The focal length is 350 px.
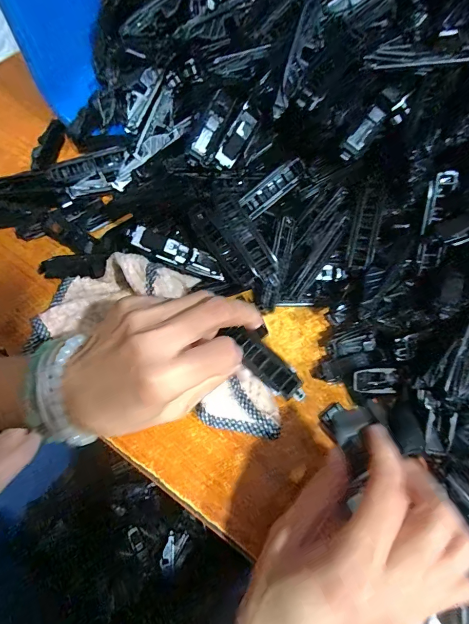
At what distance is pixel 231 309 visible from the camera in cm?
19.3

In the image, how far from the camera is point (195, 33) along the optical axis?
0.906 feet

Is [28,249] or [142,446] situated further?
[28,249]

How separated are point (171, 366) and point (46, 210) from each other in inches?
9.70

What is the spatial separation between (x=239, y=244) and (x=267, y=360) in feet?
0.337

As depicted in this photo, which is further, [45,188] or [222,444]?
[45,188]

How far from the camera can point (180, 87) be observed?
1.068ft

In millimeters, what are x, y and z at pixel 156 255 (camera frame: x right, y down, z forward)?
(-59, -42, 266)

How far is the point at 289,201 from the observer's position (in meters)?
0.285

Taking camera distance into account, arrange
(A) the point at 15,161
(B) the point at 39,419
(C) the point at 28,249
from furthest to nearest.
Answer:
(A) the point at 15,161 → (C) the point at 28,249 → (B) the point at 39,419

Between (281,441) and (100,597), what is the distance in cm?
52.2

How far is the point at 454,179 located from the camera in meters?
0.244

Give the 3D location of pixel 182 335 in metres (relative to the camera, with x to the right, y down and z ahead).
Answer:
(-0.027, 0.012, 0.183)

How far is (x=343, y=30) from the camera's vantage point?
247 mm

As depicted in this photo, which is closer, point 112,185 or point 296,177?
point 296,177

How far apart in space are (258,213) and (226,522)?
0.744 feet

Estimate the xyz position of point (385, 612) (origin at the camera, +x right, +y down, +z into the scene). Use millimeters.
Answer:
(61, 122, 144)

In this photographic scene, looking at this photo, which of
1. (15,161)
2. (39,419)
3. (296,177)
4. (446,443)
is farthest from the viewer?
(15,161)

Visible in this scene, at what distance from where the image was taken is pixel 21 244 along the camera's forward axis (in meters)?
0.328

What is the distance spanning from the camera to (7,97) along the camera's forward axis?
15.93 inches

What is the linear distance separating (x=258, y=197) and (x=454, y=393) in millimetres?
201

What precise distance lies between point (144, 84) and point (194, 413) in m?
0.306

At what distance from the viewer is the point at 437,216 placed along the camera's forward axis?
256 millimetres
